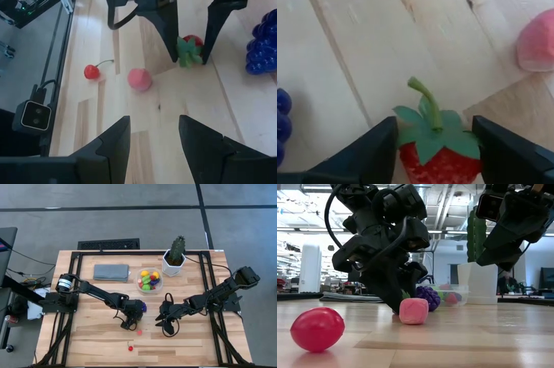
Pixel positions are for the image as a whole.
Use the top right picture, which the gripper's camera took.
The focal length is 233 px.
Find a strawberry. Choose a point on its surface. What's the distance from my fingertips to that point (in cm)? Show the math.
Where the fingertips would meet: pixel (432, 127), depth ≈ 11.0 cm
Strawberry: pixel (438, 159), depth ≈ 8.5 cm
Forward = object depth − fingertip depth = 8.5 − 11.0 = -2.5 cm
Right of the fingertips ≈ 0.0 cm
Down from the fingertips ≈ 0.8 cm
Distance = √(forward² + right² + down²) = √((-2.5)² + 0.0² + 0.8²) = 2.6 cm
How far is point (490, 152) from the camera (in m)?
0.084
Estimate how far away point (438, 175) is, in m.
0.084
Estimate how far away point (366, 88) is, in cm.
11.4
